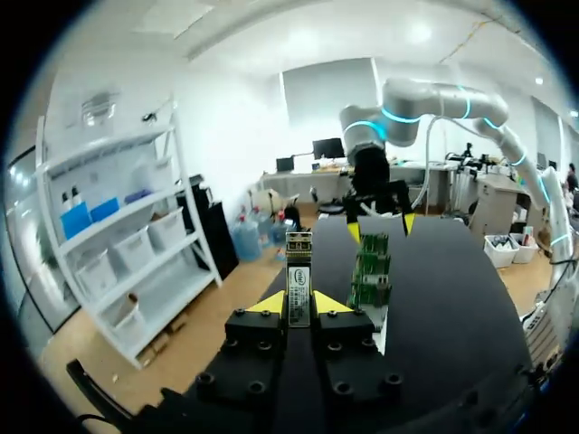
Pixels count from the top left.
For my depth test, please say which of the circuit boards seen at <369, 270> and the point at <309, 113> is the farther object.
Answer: The point at <309, 113> sits farther back.
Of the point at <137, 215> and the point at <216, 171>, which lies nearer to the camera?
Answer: the point at <137, 215>
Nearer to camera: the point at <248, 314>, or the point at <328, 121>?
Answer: The point at <248, 314> is closer.
